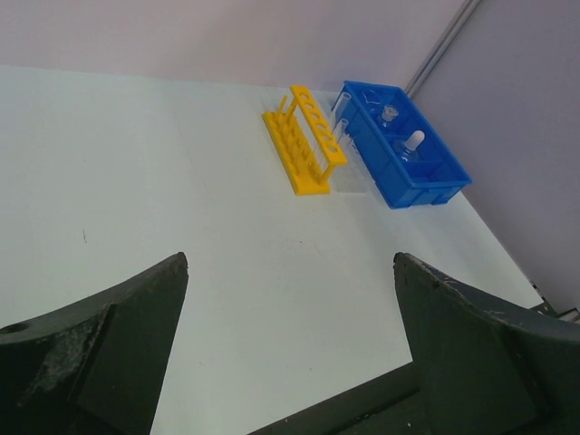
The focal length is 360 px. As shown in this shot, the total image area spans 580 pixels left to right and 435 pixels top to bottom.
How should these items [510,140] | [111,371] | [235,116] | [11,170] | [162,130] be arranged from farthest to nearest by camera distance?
[510,140], [235,116], [162,130], [11,170], [111,371]

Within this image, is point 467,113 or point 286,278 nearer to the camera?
point 286,278

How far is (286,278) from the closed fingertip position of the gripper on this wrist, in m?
0.43

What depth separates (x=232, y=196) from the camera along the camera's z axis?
2.077 ft

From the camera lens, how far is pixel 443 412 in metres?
0.10

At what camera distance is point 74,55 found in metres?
0.66

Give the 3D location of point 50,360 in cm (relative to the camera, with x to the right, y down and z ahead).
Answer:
(-4.7, 2.7, 6.8)

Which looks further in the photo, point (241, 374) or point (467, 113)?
point (467, 113)

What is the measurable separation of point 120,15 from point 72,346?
73.8 centimetres

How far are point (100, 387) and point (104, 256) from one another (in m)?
0.46

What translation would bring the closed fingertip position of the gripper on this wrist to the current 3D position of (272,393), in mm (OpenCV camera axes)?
(-25, 210, 314)

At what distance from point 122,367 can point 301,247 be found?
0.53 metres

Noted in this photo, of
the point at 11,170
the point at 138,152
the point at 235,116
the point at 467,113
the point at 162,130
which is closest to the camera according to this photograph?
the point at 11,170

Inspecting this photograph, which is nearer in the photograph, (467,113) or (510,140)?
(510,140)

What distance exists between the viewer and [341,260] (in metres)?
0.64

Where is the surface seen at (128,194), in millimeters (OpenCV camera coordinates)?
(-261, -41, 559)

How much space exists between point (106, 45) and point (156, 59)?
0.307ft

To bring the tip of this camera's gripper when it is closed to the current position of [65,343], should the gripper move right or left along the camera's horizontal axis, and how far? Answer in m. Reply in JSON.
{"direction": "left", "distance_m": 0.045}

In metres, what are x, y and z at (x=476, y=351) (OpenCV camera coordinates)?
(0.042, 0.030, 0.080)

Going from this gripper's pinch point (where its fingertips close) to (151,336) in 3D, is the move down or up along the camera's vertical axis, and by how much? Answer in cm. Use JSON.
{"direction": "down", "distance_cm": 2.0}

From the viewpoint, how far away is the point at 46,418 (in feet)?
0.23

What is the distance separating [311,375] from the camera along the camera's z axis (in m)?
0.50

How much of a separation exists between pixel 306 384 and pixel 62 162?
50.0cm

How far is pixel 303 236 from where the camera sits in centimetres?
63.8

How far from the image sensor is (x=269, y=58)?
824mm

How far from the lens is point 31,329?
0.07 meters

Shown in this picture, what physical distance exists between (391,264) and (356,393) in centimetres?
25.6
